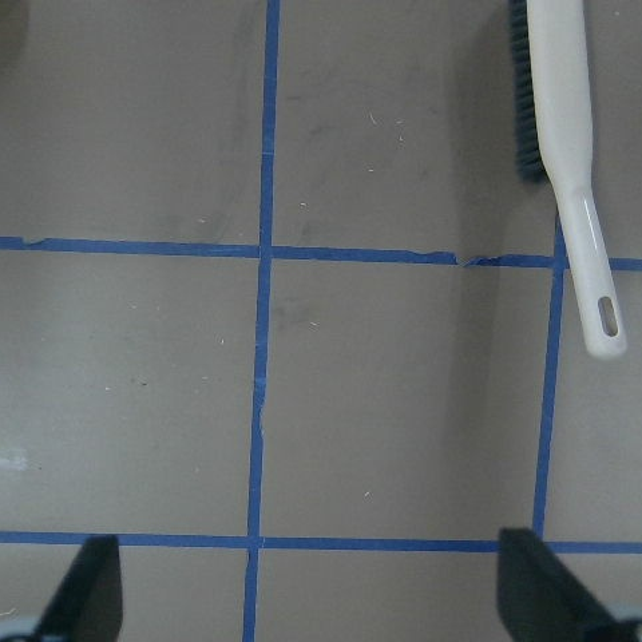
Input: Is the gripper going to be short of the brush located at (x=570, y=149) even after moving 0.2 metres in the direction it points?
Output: Yes
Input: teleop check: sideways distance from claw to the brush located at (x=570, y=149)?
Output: I'd say 0.204 metres to the right.
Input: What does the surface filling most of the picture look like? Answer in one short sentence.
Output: It is a flat grey surface marked with a grid of blue lines.
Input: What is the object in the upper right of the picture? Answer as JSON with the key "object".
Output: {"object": "brush"}
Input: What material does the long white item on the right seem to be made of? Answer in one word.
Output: Plastic
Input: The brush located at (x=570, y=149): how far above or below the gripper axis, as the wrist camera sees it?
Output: Go 0.150 metres up.
